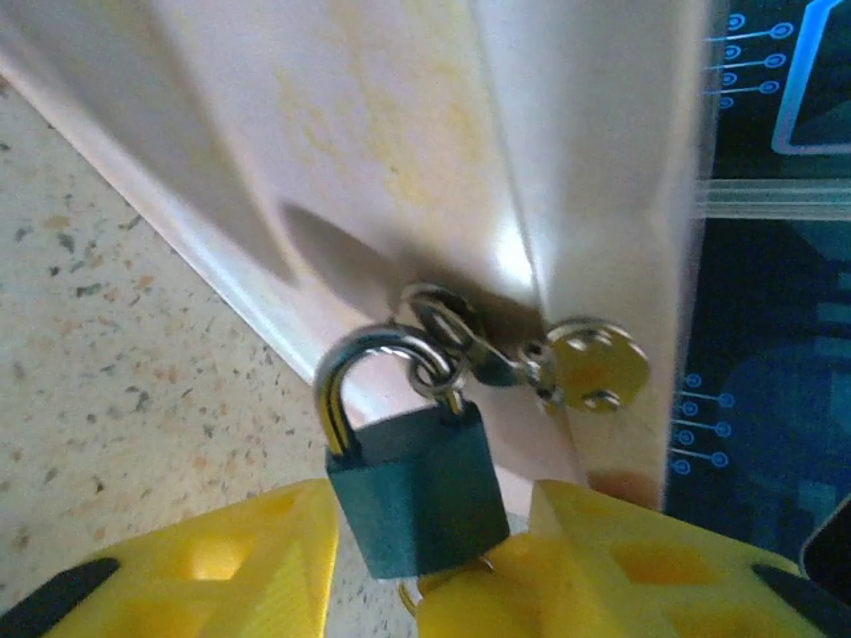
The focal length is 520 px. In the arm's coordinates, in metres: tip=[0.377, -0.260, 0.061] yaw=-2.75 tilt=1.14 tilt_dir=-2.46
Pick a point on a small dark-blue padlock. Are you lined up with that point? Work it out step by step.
Small dark-blue padlock: pixel (419, 485)
Spot straight below the gripper: (432, 508)
Offset right in the image ≈ -0.012 m
Offset up in the image ≈ 0.013 m
Image right, in the arm's axes = (cos(yaw), sin(yaw)) = (cos(-2.75), sin(-2.75)) = (-0.924, -0.382)
Image up, in the arm's axes = (-sin(yaw), cos(yaw)) = (0.382, -0.924)
Move = offset right · image right + offset up · image up = -0.012 · (-0.924, -0.382) + 0.013 · (0.382, -0.924) = (0.016, -0.007) m
Target = tip + move = (0.377, -0.260) + (0.016, -0.007) = (0.393, -0.267) m
Distance to move = √(0.016² + (-0.007)²) = 0.017 m
Lined up (within 0.02 m)? 0.017 < 0.02, so yes
